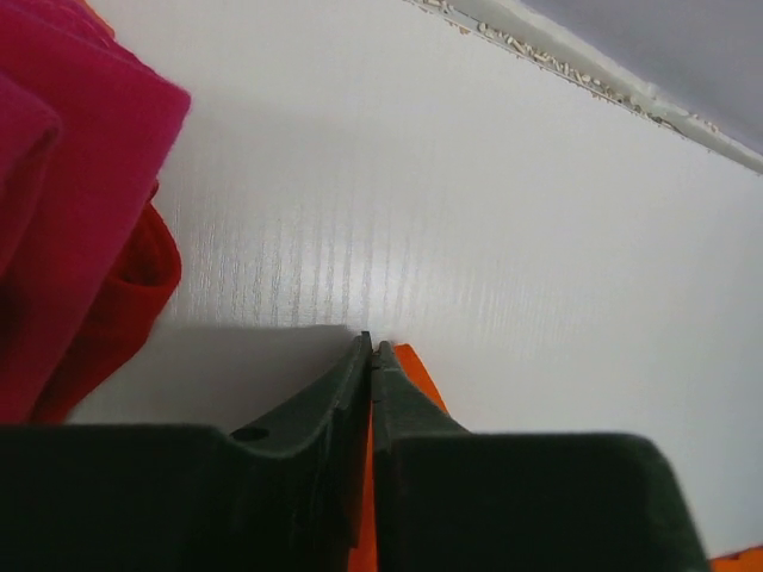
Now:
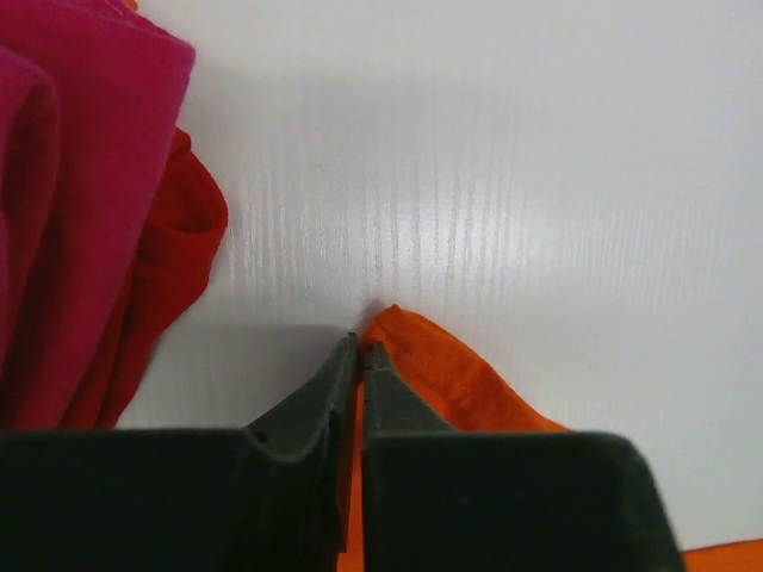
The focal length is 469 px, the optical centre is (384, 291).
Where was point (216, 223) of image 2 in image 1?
[166, 276]
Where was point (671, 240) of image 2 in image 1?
[575, 310]
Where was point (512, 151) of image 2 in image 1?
[453, 222]
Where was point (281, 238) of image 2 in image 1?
[230, 293]
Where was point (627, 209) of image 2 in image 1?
[543, 281]
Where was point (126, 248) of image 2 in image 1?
[85, 307]
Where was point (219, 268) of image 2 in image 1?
[158, 322]
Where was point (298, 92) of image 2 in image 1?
[262, 144]
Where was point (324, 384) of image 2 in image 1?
on the gripper
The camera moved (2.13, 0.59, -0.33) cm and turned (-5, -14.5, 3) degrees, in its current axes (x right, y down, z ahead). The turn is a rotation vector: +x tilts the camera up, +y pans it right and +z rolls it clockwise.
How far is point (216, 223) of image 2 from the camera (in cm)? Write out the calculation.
Same point in image 1: (166, 276)
Lens distortion: small
Without the rotation = (166, 276) rotated by (5, 14.5, -3) degrees = (295, 245)
Shift in x = 295 - 216 = 79 px
Pixels from centre = 295 - 384 = -89 px
Depth = (focal length * move right - pixels from centre * move ahead) / shift = (469 * 2.13 - (-89) * (-0.33)) / 79 = (998.97 - 29.37) / 79 = 969.6 / 79 = 12.3 cm
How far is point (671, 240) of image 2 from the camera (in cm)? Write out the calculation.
Same point in image 1: (575, 310)
Lens distortion: small
Without the rotation = (575, 310) rotated by (5, 14.5, -3) degrees = (733, 254)
Shift in x = 733 - 671 = 62 px
Pixels from centre = 733 - 384 = 349 px
Depth = (focal length * move right - pixels from centre * move ahead) / shift = (469 * 2.13 - 349 * (-0.33)) / 62 = (998.97 - (-115.17)) / 62 = 1114.14 / 62 = 18.0 cm
